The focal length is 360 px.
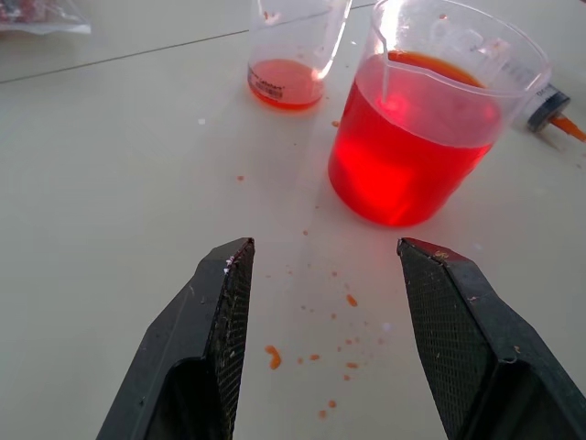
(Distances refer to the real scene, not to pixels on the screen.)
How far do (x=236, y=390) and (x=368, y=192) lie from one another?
0.171m

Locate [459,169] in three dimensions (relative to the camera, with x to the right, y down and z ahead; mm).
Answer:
(94, -29, 206)

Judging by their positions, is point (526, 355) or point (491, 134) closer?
point (526, 355)

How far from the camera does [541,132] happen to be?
358mm

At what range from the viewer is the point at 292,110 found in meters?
0.306

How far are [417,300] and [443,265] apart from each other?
17 mm

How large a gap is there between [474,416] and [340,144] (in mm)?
189

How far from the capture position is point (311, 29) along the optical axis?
0.856ft

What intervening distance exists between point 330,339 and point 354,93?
140 mm

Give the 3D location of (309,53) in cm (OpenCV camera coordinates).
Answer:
(1.1, -12.5, 27.2)

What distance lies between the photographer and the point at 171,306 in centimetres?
6.9

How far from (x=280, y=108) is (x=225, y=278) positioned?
255mm

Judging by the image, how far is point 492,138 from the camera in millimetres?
194

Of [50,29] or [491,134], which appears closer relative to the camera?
[491,134]

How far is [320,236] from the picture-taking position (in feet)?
0.779

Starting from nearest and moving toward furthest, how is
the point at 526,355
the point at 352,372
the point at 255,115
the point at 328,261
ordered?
the point at 526,355 < the point at 352,372 < the point at 328,261 < the point at 255,115

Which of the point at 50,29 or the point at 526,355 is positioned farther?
the point at 50,29

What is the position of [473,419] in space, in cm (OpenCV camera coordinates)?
(3.2, 3.6, 6.4)

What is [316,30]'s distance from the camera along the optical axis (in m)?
0.263

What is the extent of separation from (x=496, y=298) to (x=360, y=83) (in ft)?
0.547

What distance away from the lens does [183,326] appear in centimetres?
6.4

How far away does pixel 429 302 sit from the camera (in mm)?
82

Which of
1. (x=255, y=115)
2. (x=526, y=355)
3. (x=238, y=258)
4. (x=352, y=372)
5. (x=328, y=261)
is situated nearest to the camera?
(x=526, y=355)
